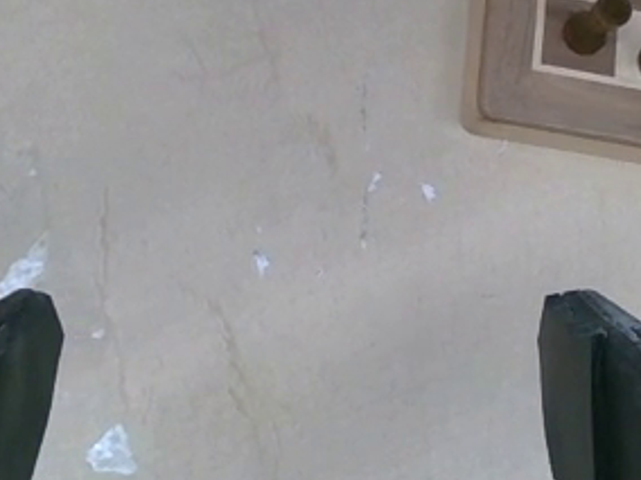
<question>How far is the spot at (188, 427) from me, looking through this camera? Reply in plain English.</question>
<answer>The spot at (188, 427) appears at a camera distance of 358 mm.</answer>
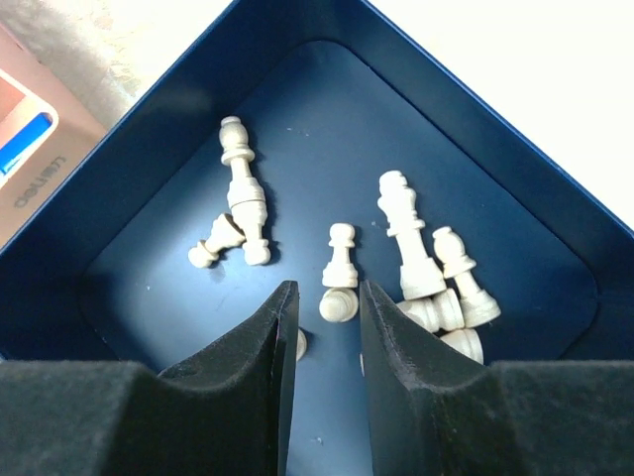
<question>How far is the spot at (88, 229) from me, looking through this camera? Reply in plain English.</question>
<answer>The spot at (88, 229) appears at a camera distance of 191 mm.</answer>
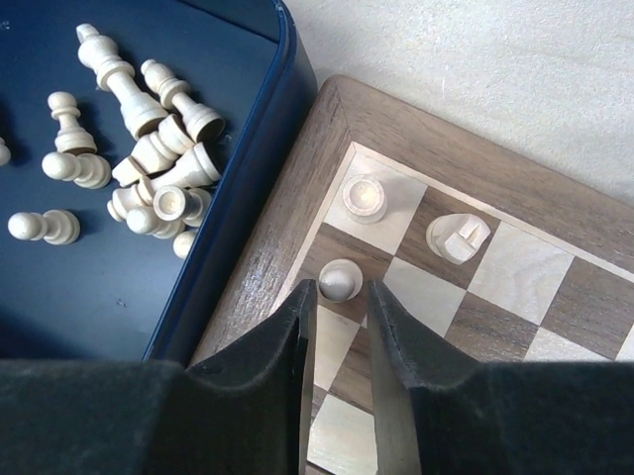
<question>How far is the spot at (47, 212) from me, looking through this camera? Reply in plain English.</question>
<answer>The spot at (47, 212) appears at a camera distance of 198 mm.</answer>
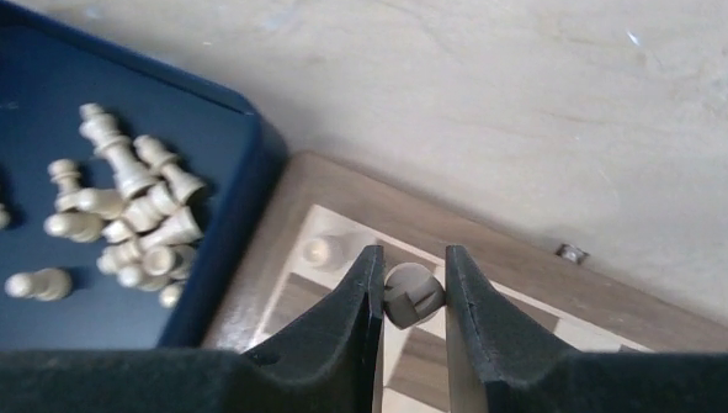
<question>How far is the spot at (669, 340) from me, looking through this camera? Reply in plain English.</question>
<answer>The spot at (669, 340) appears at a camera distance of 232 mm.</answer>
